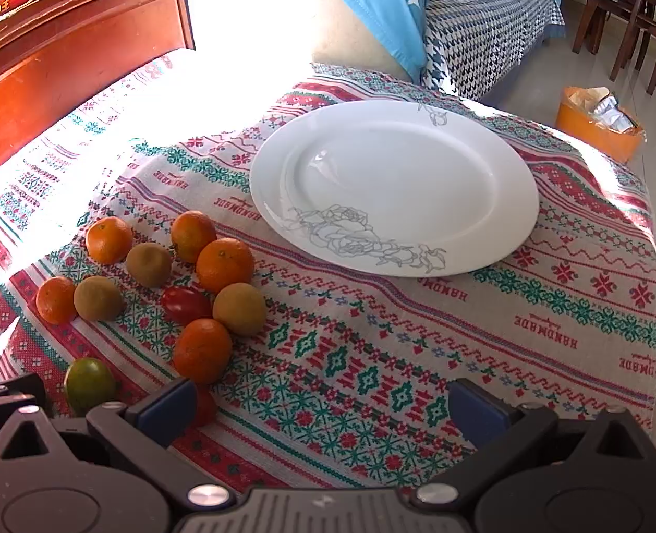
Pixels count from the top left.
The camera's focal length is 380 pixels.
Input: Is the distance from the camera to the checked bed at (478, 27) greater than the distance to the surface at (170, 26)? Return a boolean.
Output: True
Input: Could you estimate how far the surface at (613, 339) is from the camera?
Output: 182 mm.
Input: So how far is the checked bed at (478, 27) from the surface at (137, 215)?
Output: 665 mm.
